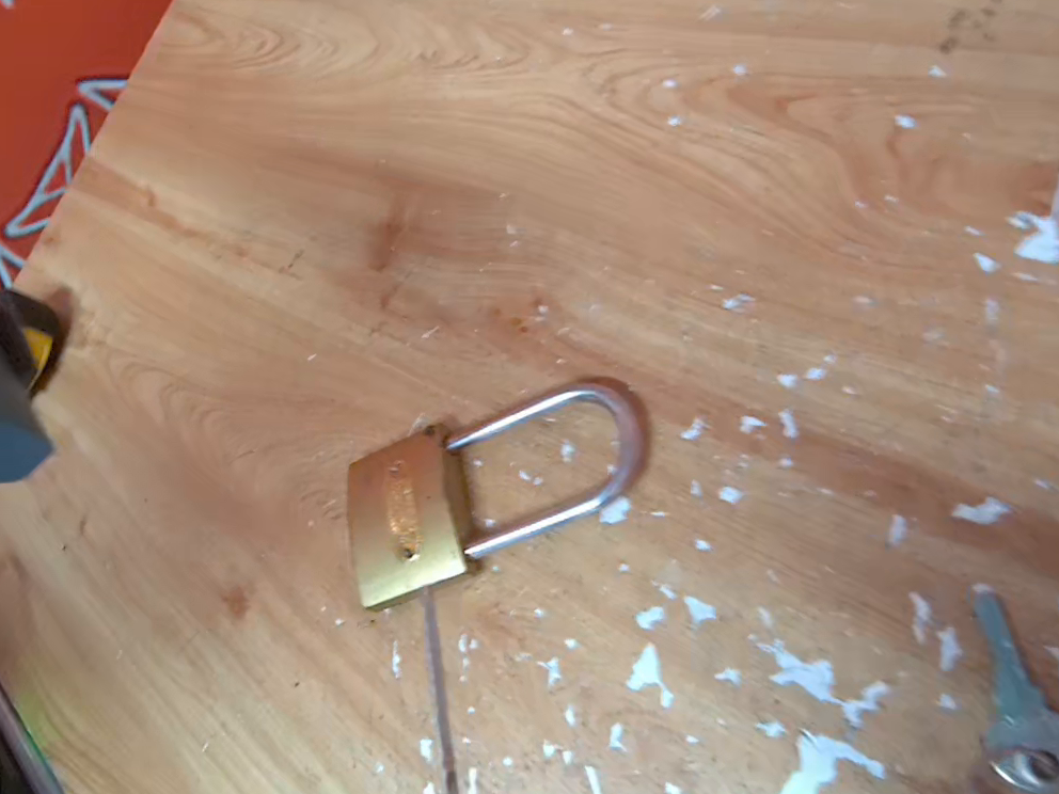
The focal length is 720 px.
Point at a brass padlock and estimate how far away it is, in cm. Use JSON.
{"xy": [417, 544], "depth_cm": 26.0}
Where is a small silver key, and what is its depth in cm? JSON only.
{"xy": [1037, 744], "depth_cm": 17.1}
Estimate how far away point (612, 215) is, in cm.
28.1
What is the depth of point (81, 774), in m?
0.330
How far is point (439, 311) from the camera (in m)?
0.310
